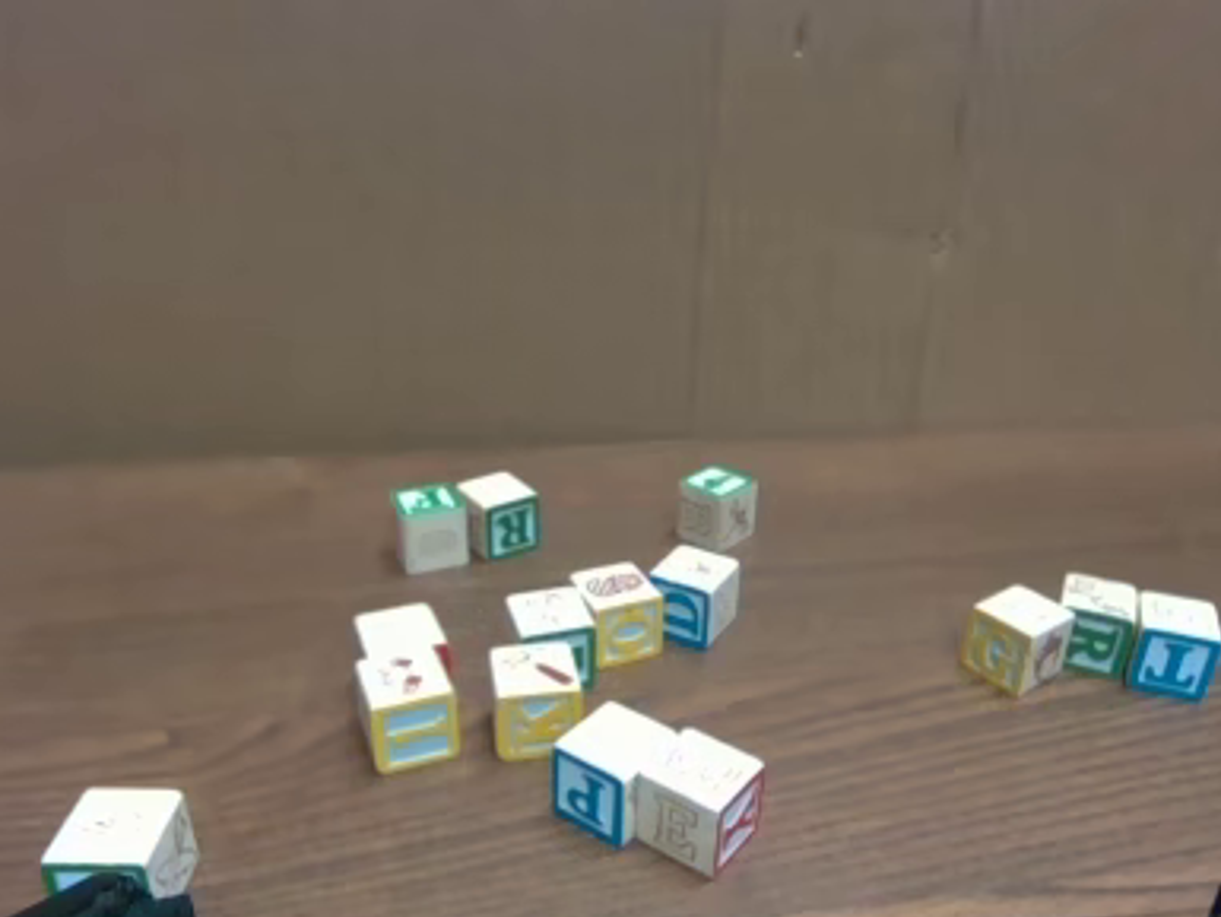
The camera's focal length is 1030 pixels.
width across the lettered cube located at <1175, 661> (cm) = 3.1
